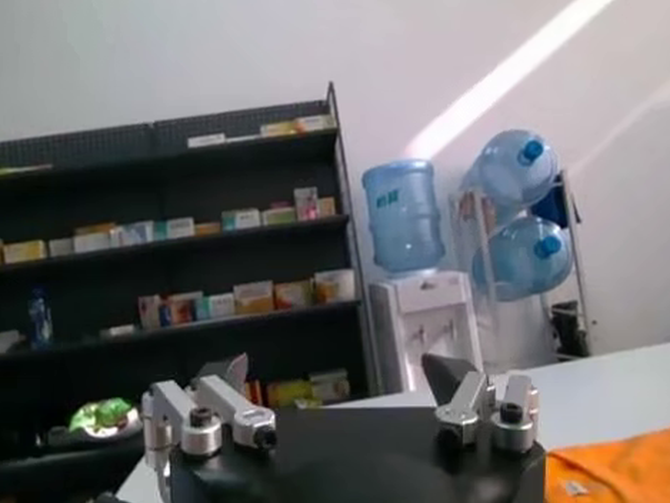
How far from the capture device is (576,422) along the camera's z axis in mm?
499

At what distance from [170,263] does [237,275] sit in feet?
0.91

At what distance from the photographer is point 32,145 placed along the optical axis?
6.066 ft

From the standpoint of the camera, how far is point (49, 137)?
6.087 ft

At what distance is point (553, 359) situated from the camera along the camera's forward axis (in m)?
2.05

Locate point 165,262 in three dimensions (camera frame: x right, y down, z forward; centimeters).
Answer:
(-69.8, 4.4, 189.8)

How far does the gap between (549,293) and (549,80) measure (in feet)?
3.07

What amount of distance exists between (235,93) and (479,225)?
3.687 ft

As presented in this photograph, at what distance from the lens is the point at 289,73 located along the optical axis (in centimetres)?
197.9

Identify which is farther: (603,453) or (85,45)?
(85,45)

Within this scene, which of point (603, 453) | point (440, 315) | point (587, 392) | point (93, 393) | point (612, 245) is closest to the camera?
point (603, 453)

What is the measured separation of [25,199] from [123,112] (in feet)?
1.73

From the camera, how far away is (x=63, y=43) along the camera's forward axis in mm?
1889

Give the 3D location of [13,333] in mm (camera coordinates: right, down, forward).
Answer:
(-1209, 308, 1706)

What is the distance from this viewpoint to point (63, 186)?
1.78 meters

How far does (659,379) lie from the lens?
58.5 centimetres

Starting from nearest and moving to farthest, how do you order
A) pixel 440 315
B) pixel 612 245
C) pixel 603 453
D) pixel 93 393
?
pixel 603 453, pixel 440 315, pixel 93 393, pixel 612 245

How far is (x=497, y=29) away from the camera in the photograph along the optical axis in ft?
6.79

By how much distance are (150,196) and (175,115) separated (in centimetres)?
35.5

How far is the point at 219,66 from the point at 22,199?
0.96m

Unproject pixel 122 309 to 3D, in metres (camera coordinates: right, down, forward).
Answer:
(-0.871, 0.236, 1.880)

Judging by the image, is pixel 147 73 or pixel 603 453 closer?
pixel 603 453
